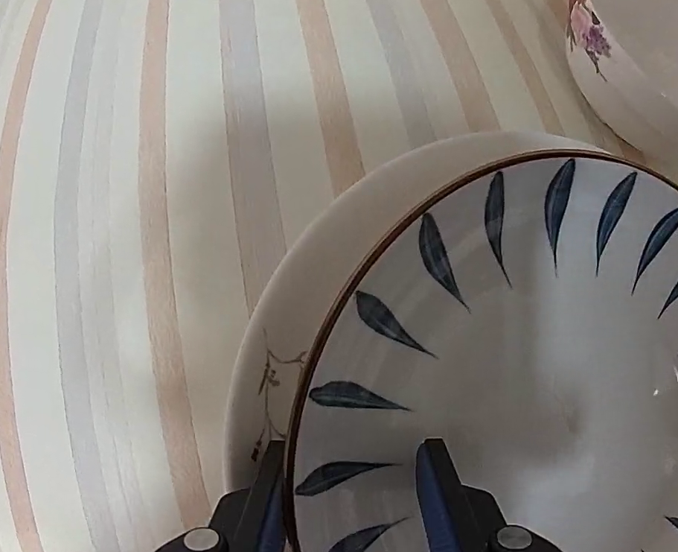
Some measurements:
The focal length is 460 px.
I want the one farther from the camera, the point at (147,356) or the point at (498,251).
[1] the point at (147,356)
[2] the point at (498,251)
[1]
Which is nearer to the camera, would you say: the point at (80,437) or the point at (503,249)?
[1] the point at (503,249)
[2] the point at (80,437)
[1]
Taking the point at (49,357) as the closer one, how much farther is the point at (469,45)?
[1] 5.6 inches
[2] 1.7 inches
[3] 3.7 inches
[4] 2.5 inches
[2]
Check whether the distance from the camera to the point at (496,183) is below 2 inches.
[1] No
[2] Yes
[1]
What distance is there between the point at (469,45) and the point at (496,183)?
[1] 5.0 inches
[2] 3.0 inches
[1]
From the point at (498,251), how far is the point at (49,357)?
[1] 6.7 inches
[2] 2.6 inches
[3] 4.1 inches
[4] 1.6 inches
[1]
